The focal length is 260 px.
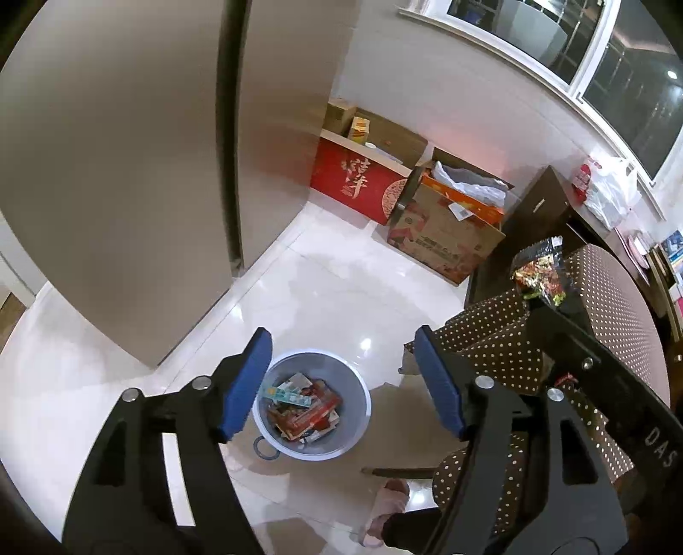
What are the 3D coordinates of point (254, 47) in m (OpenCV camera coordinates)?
(-0.165, -0.395, 0.339)

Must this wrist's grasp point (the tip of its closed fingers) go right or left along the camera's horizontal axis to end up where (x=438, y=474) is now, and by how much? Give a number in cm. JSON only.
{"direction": "right", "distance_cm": 9.9}

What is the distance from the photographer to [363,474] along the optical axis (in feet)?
1.907

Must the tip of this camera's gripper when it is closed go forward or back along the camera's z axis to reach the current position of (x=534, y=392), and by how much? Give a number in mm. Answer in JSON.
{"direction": "forward", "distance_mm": 62}

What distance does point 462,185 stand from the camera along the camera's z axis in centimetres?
88.6

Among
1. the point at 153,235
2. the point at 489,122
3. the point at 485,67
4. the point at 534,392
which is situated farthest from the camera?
the point at 489,122

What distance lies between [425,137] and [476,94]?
1.038 ft

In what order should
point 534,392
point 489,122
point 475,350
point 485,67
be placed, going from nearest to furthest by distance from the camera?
point 534,392
point 475,350
point 485,67
point 489,122

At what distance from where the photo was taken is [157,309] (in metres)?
0.497

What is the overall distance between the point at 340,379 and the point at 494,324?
0.380 metres

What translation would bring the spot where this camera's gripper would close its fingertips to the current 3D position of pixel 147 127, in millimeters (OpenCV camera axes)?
(-287, -232, 134)

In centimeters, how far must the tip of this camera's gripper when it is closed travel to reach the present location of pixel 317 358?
46.3

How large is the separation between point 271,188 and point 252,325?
1.414ft

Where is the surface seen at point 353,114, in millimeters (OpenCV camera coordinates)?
(37, -638, 1003)

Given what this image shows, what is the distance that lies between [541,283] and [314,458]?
0.492 m

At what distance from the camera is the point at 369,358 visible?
822mm

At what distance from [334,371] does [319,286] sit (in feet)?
1.339

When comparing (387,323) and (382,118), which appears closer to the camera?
(387,323)

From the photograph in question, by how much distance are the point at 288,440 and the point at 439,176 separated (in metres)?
0.986

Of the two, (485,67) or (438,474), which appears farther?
(485,67)

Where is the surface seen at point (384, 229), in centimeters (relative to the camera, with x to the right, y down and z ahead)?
(18.2, -15.6, 119.1)

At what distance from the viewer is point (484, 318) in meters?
0.360

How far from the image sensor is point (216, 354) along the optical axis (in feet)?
2.288

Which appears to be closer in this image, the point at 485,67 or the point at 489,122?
the point at 485,67

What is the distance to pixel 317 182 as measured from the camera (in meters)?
1.187

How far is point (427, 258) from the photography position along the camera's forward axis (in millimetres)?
1086

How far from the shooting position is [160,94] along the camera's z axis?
0.810 feet
